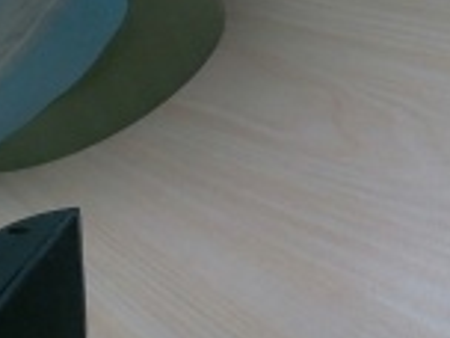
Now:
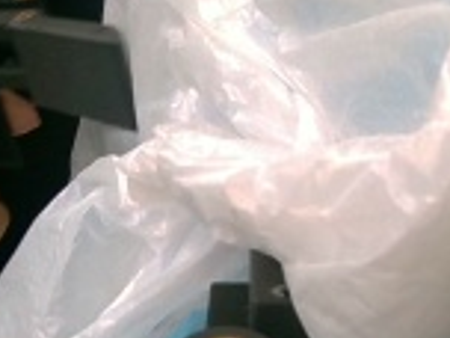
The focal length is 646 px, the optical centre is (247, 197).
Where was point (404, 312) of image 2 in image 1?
out of view
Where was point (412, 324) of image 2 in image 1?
out of view
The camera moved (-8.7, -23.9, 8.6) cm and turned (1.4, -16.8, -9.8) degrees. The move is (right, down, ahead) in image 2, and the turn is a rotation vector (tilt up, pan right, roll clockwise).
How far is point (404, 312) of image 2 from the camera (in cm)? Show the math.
Match in image 1: out of view, so can't triangulate
Estimated depth ≈ 7.8 cm
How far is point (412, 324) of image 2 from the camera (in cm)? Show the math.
Match in image 1: out of view, so can't triangulate
Estimated depth ≈ 7.8 cm
